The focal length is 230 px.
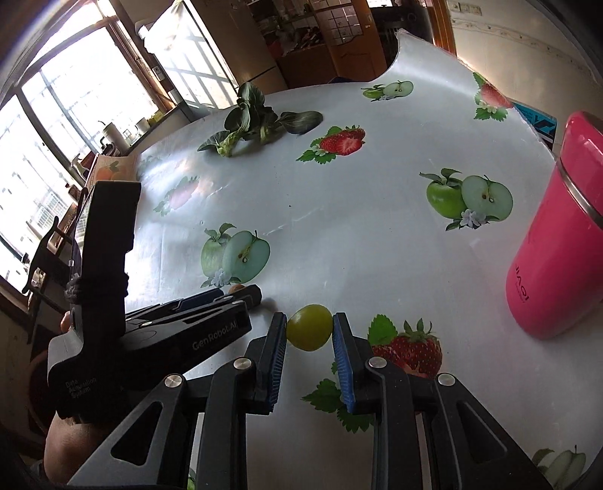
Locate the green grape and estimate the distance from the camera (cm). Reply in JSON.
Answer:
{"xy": [308, 327], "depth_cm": 11.0}

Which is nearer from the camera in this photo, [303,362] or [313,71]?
[303,362]

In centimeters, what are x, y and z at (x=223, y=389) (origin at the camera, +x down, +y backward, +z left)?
(4.0, -6.0, 2.6)

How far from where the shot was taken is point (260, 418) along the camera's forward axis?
143 millimetres

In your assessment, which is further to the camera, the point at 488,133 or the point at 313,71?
the point at 313,71

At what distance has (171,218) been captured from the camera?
0.30 m

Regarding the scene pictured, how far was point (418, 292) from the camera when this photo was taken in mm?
153

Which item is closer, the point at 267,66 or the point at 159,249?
the point at 159,249

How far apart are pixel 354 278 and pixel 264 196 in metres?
0.15

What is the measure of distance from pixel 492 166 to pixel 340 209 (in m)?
0.18

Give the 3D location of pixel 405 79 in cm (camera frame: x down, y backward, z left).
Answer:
(-31.3, -28.8, -17.0)

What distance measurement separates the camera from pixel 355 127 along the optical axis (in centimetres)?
27.6

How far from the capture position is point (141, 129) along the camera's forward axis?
1.07 metres

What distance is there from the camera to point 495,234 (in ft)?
0.48

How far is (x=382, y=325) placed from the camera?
0.15 m

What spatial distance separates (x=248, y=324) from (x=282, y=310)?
0.06 meters

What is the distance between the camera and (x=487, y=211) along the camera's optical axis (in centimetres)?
16.0

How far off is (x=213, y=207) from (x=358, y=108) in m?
0.26
